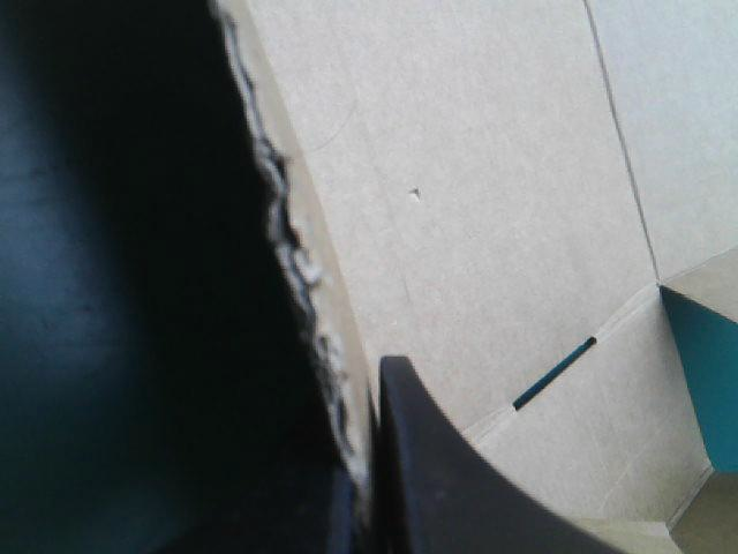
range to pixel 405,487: 2.8 inches
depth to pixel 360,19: 7.9 inches
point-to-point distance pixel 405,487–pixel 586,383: 7.8 inches
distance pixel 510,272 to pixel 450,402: 2.3 inches
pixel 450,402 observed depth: 8.2 inches
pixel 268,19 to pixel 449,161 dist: 3.2 inches
